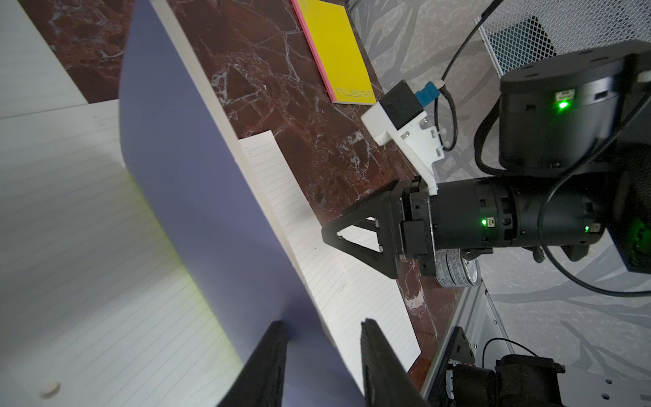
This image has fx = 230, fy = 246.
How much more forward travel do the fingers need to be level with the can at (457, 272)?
259 millimetres.
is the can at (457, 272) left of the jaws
no
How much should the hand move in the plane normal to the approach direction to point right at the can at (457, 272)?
Right 248 millimetres, then down 210 millimetres.
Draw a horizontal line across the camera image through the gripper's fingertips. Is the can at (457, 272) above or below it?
Above.
